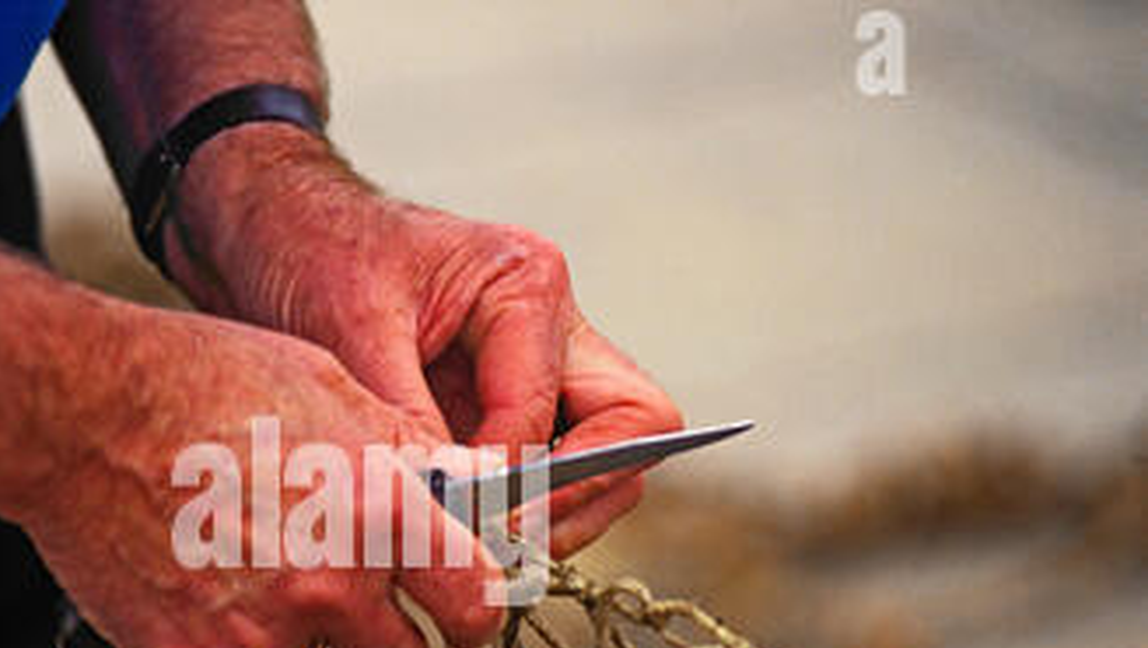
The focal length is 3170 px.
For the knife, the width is 0.7 in.
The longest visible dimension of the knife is 7.3 in.
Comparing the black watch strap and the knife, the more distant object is the black watch strap.
